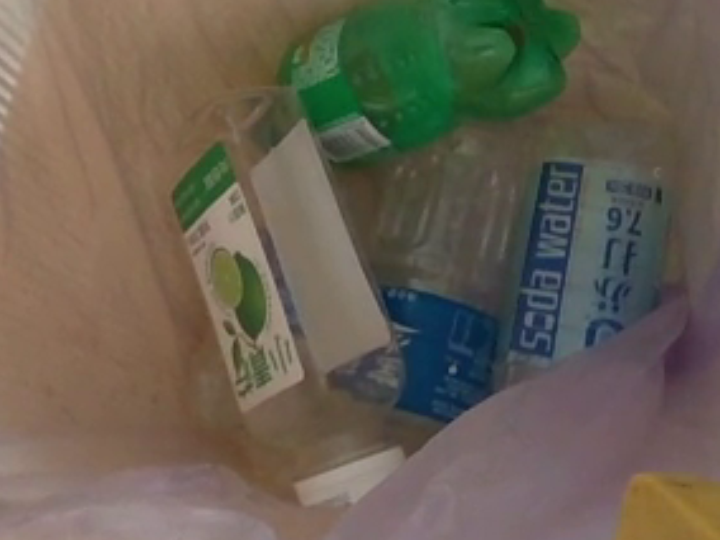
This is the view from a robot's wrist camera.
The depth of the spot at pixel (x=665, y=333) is 0.35 m.
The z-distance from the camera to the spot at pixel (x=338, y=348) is 0.39 m.
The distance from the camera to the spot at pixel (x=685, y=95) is 0.39 m.
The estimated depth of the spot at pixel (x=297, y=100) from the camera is 0.39 m.
